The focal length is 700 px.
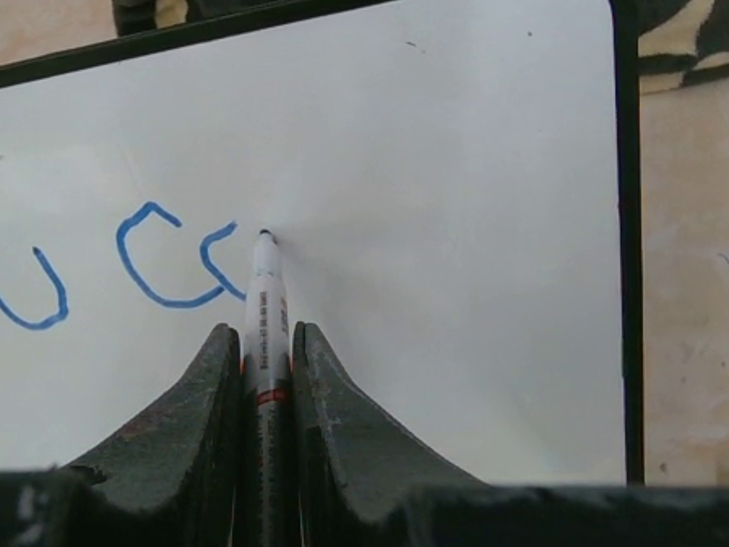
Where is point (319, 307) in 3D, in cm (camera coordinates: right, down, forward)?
(-1.5, 1.0, 21.7)

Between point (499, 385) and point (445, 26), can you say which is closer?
point (445, 26)

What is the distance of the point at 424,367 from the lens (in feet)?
0.751

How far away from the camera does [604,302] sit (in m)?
0.216

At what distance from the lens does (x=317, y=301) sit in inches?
8.49

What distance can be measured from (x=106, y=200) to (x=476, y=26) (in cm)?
11.3

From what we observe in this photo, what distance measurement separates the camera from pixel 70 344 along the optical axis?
0.223 m

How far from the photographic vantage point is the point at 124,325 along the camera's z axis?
0.220 meters

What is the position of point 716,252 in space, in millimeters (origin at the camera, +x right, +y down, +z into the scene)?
(159, -10, 336)

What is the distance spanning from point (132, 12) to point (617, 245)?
1.036ft

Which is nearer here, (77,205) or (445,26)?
(445,26)

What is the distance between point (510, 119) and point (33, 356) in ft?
0.552

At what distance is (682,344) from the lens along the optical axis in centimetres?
32.1

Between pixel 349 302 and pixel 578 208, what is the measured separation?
71 mm

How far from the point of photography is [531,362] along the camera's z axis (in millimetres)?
227

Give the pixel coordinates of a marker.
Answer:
(263, 318)

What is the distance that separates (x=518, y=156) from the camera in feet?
0.638

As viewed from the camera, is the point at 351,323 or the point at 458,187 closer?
the point at 458,187
